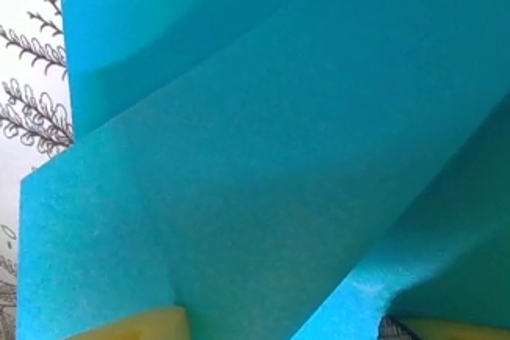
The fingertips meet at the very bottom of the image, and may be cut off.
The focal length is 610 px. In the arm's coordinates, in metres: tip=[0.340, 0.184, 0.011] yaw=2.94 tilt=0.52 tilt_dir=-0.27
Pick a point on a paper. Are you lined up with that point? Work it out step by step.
Paper: pixel (416, 36)
Going straight down, the gripper lands at: (303, 331)
Error right in the picture: about 0.015 m
Error up in the picture: about 0.049 m
Picture right, in the arm's axes = (cos(yaw), sin(yaw)) = (cos(2.94), sin(2.94)) = (-0.980, 0.200)
Picture up, in the arm's axes = (-sin(yaw), cos(yaw)) = (-0.200, -0.980)
Move = error right * picture right + error up * picture up = 0.015 * (-0.980, 0.200) + 0.049 * (-0.200, -0.980) = (-0.025, -0.045) m
Target = tip + move = (0.340, 0.184) + (-0.025, -0.045) = (0.315, 0.139) m
Distance to move = sqrt((-0.025)^2 + (-0.045)^2) = 0.051 m
Lined up (within 0.02 m)? 0.051 >= 0.02, so no
